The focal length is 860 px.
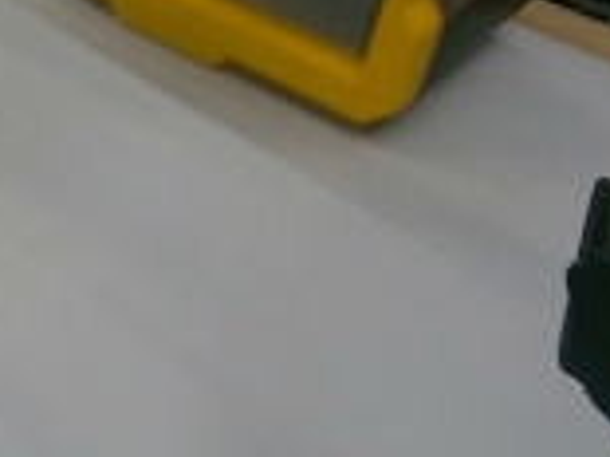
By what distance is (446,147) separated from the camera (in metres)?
0.340

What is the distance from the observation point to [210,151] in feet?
0.987

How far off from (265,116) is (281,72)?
0.059ft

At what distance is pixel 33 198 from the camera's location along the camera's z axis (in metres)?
0.259

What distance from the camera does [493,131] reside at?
35.7 centimetres

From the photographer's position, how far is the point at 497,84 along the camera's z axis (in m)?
0.389

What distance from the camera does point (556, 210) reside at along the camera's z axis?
32.3cm

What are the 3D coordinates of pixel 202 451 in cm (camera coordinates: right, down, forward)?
(-2.5, 5.3, 20.7)

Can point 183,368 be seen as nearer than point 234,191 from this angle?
Yes

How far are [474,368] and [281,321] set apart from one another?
0.176 ft

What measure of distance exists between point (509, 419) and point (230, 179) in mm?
113

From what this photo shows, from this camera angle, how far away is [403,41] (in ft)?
0.984

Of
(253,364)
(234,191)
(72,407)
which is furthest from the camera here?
(234,191)

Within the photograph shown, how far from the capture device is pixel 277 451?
0.213m

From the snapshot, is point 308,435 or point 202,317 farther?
point 202,317

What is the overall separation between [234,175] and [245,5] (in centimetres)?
8.2

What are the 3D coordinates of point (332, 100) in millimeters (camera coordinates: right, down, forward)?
(9, -47, 323)

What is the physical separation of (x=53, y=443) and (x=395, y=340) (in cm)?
10.2

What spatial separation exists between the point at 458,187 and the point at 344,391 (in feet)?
0.368

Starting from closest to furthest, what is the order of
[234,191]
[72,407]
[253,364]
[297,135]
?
1. [72,407]
2. [253,364]
3. [234,191]
4. [297,135]

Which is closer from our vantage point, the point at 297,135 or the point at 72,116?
the point at 72,116

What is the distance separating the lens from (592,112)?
1.268ft

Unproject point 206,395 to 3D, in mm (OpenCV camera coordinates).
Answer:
(-25, 42, 220)
